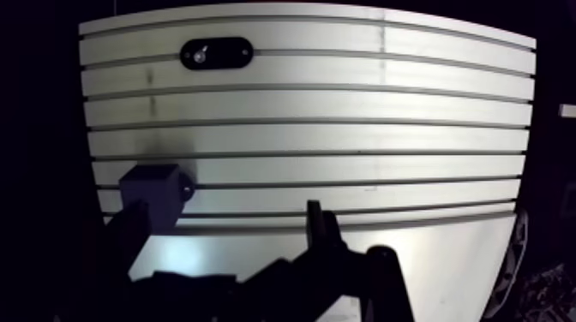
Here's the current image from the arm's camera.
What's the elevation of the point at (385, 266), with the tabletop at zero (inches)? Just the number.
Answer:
15.1
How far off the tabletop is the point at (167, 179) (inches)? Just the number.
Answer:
2.5
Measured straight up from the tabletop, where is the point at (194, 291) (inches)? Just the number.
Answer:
15.5
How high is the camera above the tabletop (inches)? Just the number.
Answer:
18.7
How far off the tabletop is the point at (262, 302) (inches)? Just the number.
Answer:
15.9
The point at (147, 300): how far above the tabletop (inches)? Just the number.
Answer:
15.8
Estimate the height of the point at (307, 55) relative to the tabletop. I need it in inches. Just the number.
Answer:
0.0
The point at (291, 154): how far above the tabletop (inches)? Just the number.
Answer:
0.0
